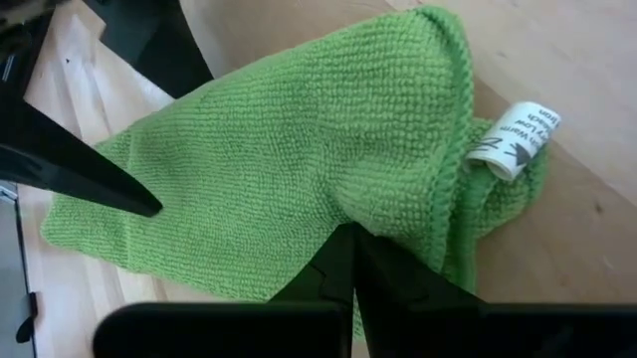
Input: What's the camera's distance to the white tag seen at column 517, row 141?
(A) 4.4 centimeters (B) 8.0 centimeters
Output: (B) 8.0 centimeters
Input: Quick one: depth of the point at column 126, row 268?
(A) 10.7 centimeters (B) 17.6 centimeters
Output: (B) 17.6 centimeters
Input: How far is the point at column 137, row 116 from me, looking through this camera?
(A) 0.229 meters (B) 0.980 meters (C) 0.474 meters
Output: (A) 0.229 meters
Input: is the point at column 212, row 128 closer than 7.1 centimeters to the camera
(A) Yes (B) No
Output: (B) No
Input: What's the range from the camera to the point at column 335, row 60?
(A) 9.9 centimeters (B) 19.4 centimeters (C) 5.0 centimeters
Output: (A) 9.9 centimeters
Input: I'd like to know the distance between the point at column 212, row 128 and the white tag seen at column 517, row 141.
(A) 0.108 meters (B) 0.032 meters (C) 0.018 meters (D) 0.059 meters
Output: (A) 0.108 meters
